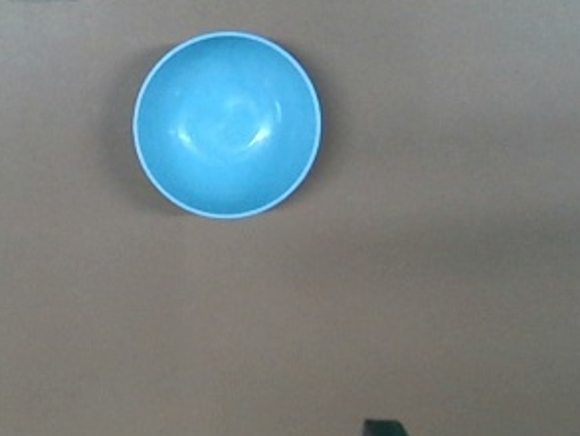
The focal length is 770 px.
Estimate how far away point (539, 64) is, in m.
0.591
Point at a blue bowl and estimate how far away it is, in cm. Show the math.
Location: (228, 104)
Edge pixels: (133, 124), (319, 124)
Size in pixels = 319 − 133 = 186 px
Actual size ≈ 13.7 cm
Distance from the camera = focal length × actual size ÷ size in pixels = 770 × 13.7 ÷ 186 = 56.7 cm
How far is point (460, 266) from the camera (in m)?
0.617
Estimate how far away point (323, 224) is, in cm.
61.9
